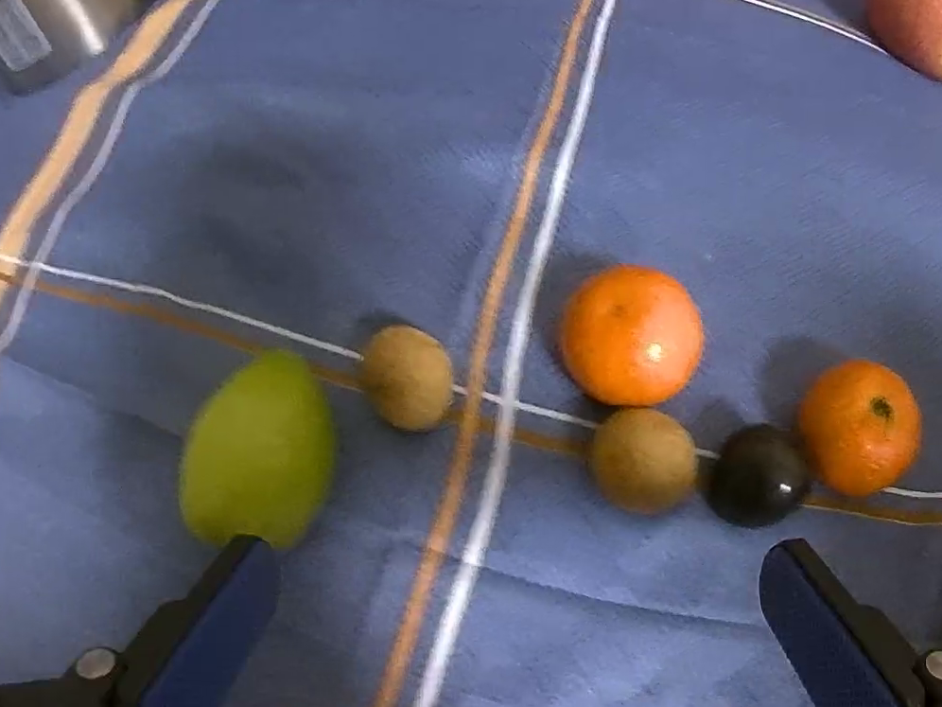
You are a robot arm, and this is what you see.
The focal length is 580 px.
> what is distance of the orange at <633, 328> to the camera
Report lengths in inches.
5.3 inches
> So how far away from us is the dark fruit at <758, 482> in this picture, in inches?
5.2 inches
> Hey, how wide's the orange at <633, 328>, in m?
0.036 meters
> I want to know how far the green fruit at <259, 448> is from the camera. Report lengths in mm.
121 millimeters
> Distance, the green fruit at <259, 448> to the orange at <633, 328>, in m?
0.091 meters
